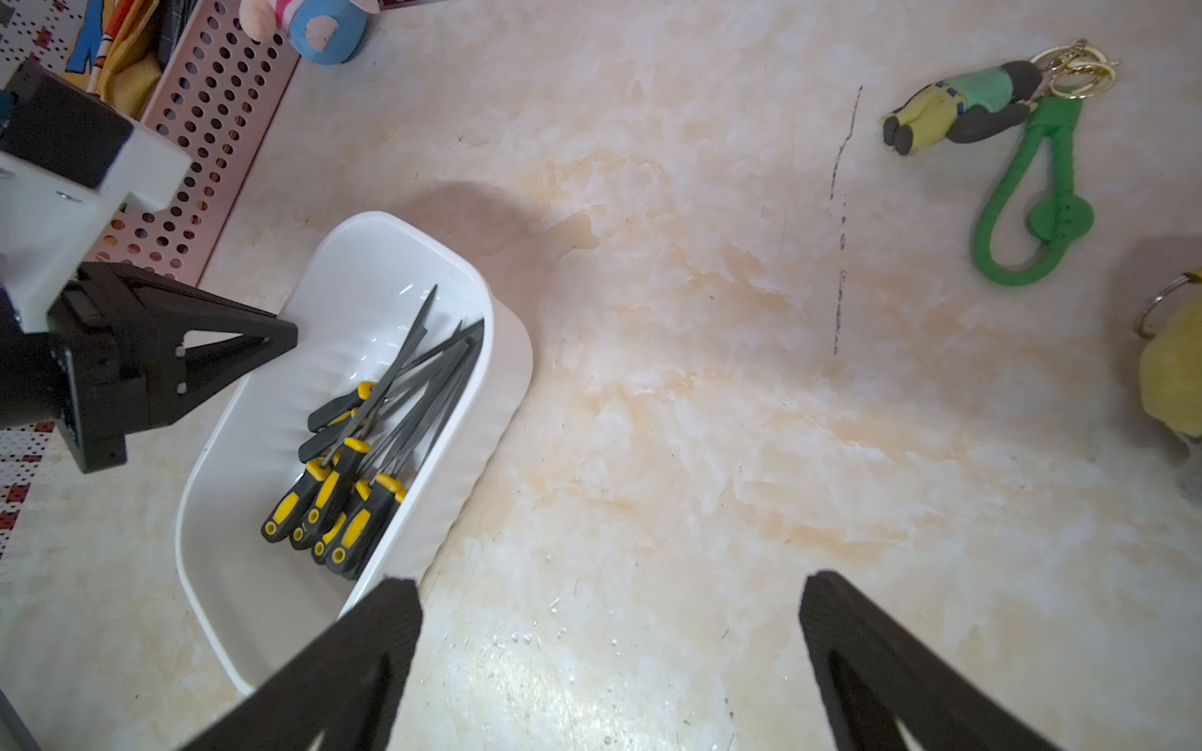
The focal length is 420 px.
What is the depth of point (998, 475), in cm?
18.5
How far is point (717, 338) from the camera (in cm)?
23.9
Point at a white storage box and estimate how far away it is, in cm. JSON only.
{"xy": [265, 598], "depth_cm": 26.1}
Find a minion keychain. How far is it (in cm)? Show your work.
Pixel: (966, 107)
Opposite edges: (978, 71), (1092, 224)
Size in the image = sqrt((1092 - 978)^2 + (224 - 71)^2) = 191 px
Physical size: about 8.3 cm
Depth = focal length * physical size / size in the image = 420 * 8.3 / 191 = 18.3 cm
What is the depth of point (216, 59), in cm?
39.5
